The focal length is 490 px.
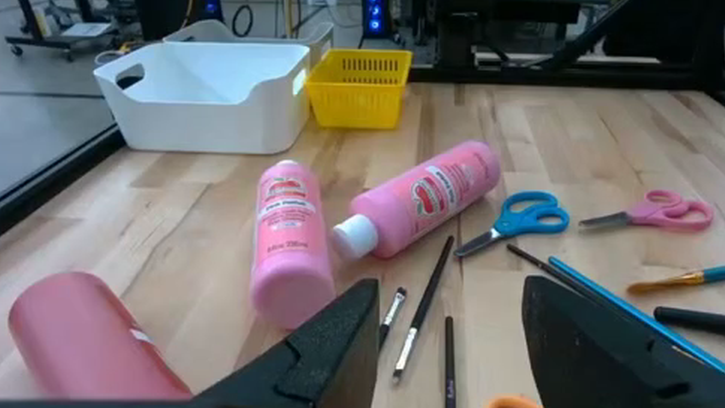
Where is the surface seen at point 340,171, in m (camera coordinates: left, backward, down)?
(0.021, -0.489, -0.032)

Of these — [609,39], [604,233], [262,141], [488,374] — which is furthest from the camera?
[609,39]

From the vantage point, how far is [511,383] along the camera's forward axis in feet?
0.847

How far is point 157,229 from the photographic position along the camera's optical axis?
1.345 ft

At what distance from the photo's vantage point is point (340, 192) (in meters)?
0.453

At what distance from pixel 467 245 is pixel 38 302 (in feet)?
0.867

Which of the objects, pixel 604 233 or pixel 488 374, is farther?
pixel 604 233

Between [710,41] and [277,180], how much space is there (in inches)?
25.50

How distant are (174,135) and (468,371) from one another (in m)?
0.392

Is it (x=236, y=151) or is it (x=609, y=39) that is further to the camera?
(x=609, y=39)

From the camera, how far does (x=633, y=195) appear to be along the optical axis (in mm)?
426

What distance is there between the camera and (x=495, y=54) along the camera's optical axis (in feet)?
2.437

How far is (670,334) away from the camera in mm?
276

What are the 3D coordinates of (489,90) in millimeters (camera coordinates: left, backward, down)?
(-183, -683, -163)

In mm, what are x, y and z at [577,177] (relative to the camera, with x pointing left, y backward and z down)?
(-212, -459, -26)

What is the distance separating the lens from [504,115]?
0.598 meters

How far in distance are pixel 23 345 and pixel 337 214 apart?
23.1 centimetres

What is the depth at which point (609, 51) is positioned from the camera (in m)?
0.743

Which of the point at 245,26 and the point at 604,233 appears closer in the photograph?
the point at 604,233

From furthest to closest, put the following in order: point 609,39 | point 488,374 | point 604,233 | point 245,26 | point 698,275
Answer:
1. point 245,26
2. point 609,39
3. point 604,233
4. point 698,275
5. point 488,374

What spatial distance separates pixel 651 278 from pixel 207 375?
0.983 feet

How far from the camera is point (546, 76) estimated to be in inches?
27.36

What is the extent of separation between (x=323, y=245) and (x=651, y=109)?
0.525m
